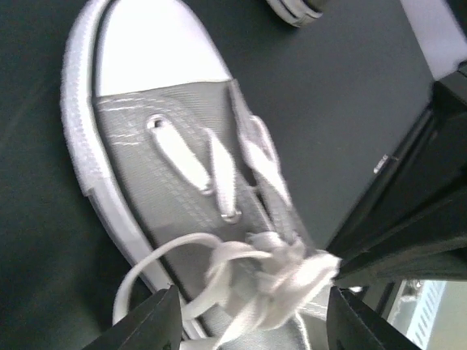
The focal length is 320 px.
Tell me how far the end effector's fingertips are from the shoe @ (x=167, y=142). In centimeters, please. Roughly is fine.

approx. 7 centimeters

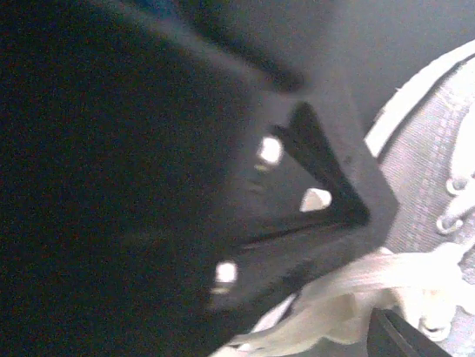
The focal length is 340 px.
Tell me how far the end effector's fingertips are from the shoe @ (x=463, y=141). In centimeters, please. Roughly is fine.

approx. 10 centimeters

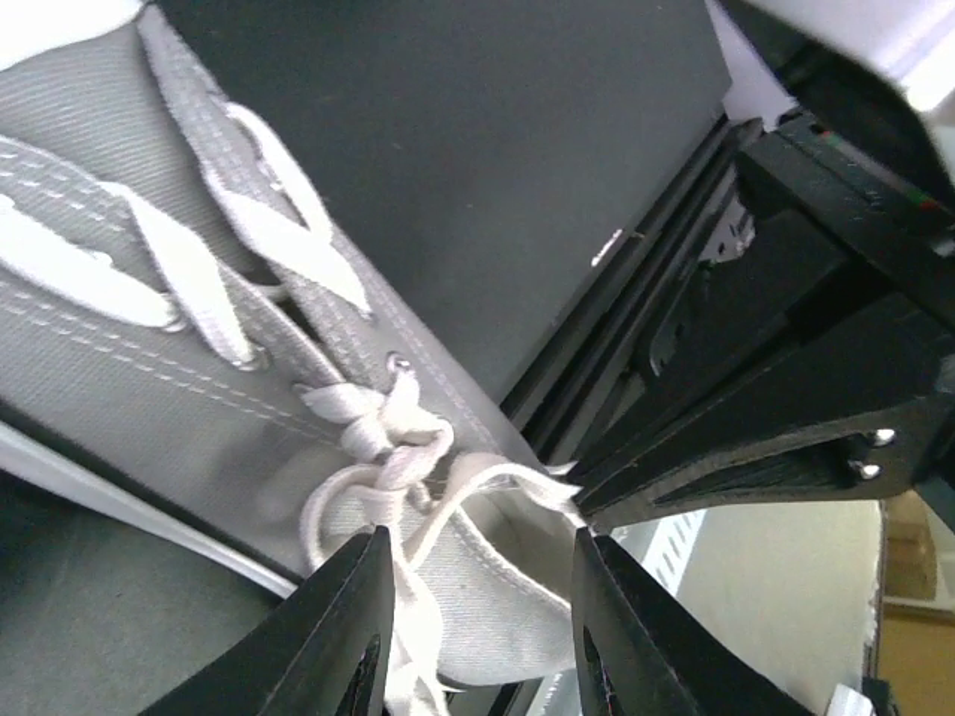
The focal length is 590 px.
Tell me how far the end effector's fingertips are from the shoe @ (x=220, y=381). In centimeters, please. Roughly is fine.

approx. 7 centimeters

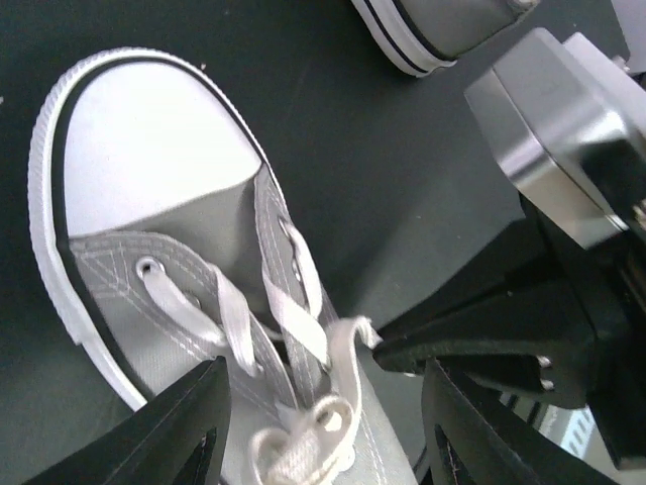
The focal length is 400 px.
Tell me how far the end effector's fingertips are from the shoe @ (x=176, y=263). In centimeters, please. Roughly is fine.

approx. 6 centimeters

